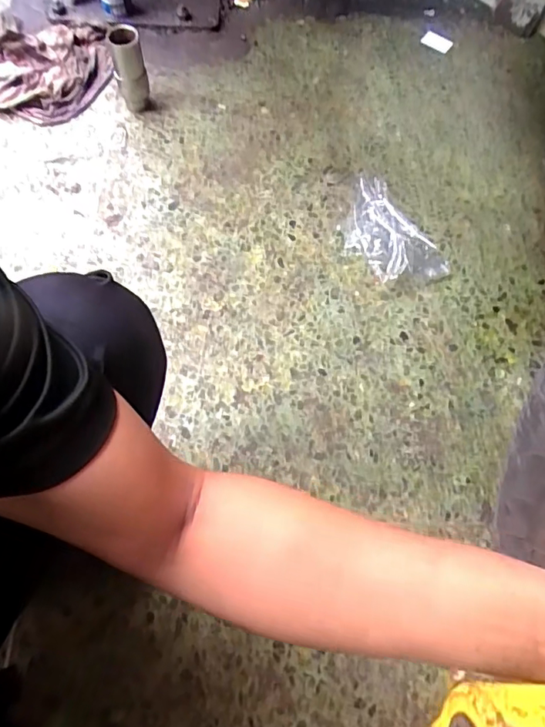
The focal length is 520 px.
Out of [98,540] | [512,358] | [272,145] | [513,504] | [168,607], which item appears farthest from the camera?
[272,145]

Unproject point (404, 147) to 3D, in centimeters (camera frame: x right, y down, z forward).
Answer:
(25.8, -42.3, 100.7)

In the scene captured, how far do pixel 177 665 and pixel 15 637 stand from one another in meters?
0.221

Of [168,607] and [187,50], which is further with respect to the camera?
[187,50]

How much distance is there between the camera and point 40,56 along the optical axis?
1.018 meters

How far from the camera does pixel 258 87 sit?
1057mm

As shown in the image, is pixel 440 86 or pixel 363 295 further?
pixel 440 86

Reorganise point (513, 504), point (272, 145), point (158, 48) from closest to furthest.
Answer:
point (513, 504), point (272, 145), point (158, 48)

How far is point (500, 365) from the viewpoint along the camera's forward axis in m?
0.853

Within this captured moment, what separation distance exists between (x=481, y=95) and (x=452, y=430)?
0.746 m

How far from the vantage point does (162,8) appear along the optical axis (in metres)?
1.098

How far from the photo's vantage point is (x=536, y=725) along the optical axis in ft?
0.699

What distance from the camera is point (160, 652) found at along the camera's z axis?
68.1cm

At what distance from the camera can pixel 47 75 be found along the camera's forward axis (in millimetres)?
1005

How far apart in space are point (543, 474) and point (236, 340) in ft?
1.659

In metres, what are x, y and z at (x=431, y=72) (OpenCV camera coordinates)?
(0.333, -0.612, 1.080)

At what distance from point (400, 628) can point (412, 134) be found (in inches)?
38.04

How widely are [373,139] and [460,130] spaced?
0.200 meters

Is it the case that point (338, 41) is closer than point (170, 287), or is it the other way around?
point (170, 287)

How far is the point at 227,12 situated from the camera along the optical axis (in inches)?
42.17

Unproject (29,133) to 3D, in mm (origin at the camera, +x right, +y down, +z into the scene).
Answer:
(-460, -436, 976)

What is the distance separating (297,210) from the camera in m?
0.942

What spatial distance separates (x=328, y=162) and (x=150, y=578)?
858 millimetres
